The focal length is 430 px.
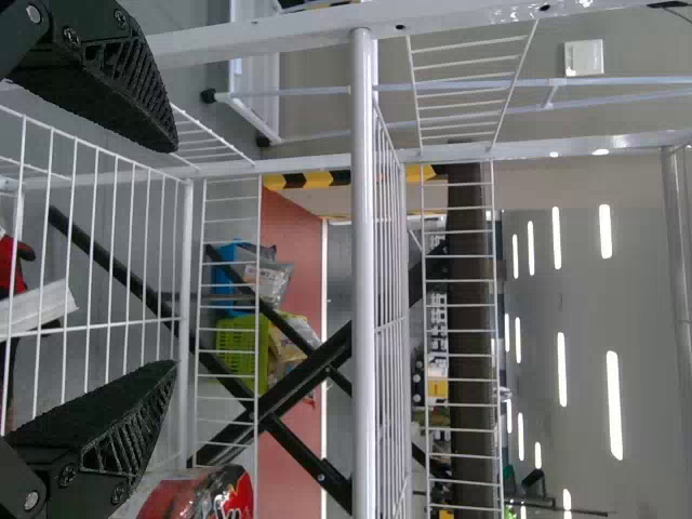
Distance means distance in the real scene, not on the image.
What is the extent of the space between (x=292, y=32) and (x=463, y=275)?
0.993 feet

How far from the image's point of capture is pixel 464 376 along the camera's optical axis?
0.449 m

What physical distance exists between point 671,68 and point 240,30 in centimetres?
159.4

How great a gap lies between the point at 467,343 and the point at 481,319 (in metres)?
0.030

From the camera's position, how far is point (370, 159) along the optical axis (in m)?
0.229

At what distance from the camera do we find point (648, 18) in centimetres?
135.8

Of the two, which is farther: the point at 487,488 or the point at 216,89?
the point at 216,89

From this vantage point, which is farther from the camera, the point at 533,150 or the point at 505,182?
the point at 505,182

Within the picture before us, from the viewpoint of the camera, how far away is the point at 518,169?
1.439 m

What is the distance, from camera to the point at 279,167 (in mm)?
498

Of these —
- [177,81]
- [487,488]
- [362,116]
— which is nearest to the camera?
[362,116]

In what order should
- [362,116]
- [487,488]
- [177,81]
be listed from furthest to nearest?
[177,81]
[487,488]
[362,116]

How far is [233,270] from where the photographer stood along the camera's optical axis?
4.152ft

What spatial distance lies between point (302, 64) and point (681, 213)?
152.2cm

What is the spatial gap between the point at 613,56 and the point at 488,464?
146.2 cm

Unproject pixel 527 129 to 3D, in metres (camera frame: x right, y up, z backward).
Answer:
(0.605, 0.420, -1.405)

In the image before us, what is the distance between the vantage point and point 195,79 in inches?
48.11

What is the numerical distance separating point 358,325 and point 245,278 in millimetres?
1083

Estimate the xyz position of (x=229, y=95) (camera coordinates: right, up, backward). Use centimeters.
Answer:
(-33.4, 46.2, -122.4)

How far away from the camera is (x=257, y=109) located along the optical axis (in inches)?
56.06

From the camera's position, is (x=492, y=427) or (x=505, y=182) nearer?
(x=492, y=427)

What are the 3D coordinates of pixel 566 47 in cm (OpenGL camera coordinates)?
(73.4, 69.3, -139.8)

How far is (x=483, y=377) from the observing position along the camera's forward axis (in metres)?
0.441
